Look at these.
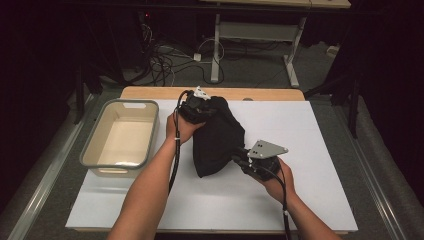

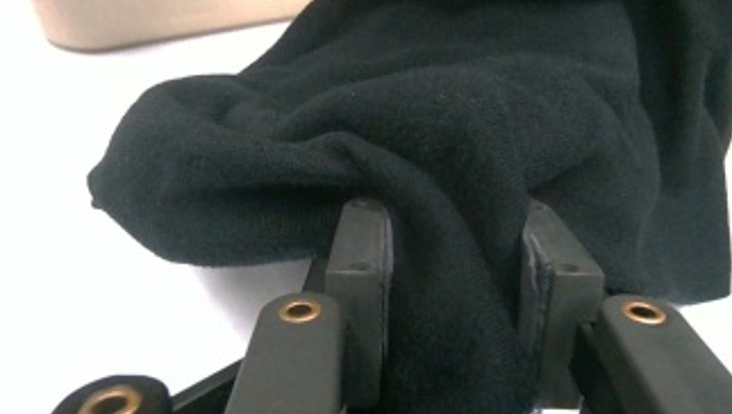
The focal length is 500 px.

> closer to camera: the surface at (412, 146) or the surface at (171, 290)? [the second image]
Comparing the surface at (412, 146) with the surface at (171, 290), the nearer to the camera is the surface at (412, 146).
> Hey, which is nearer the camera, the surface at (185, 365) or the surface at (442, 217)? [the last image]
The surface at (185, 365) and the surface at (442, 217) differ in depth, and the closer of them is the surface at (442, 217).
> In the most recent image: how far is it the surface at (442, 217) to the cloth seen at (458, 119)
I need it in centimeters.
The straight-line distance between the surface at (442, 217) and the cloth seen at (458, 119) is 1.9 cm.
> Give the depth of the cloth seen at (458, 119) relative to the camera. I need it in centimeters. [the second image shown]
Measured from the camera, the cloth seen at (458, 119) is 9.6 cm away.
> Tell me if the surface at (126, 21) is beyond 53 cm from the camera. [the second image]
no
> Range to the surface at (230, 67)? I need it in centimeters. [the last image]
From the lens, the surface at (230, 67) is about 31.4 cm away.
